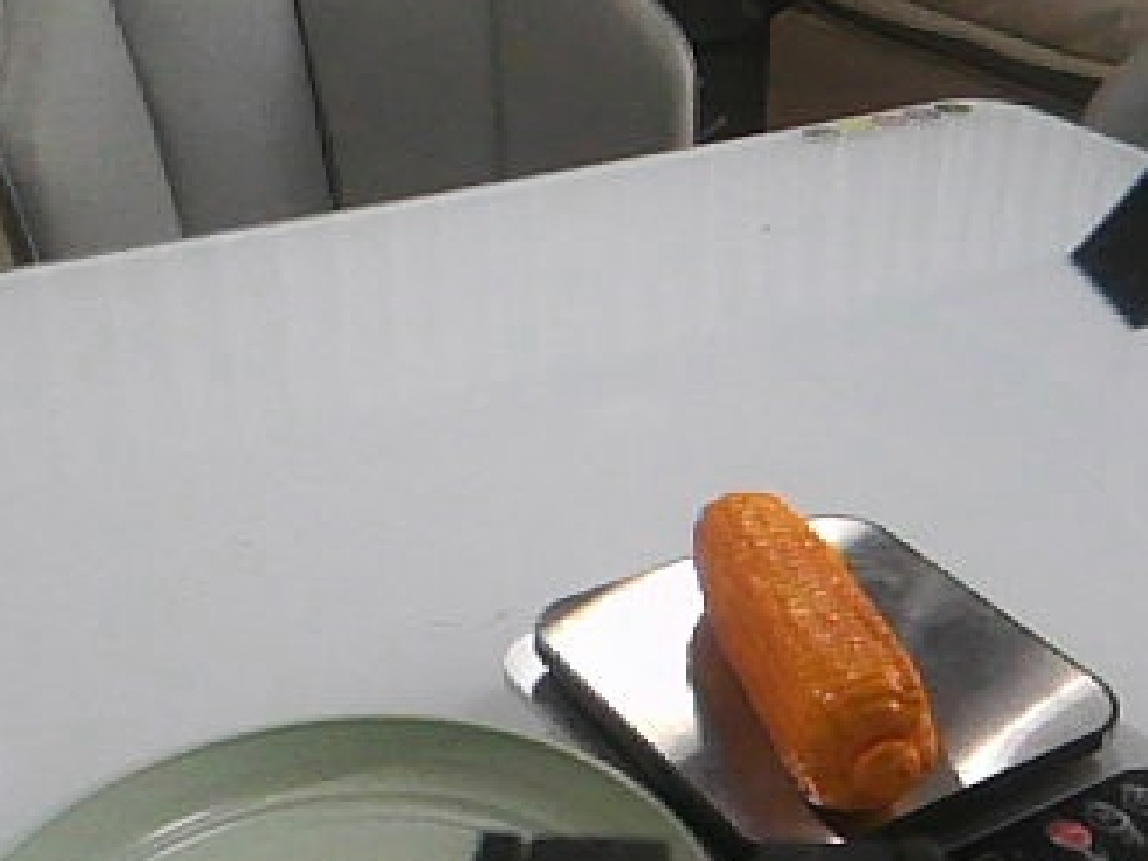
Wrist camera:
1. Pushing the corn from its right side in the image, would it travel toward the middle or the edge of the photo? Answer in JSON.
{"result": "the middle"}
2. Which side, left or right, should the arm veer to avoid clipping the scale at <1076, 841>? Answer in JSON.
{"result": "left"}
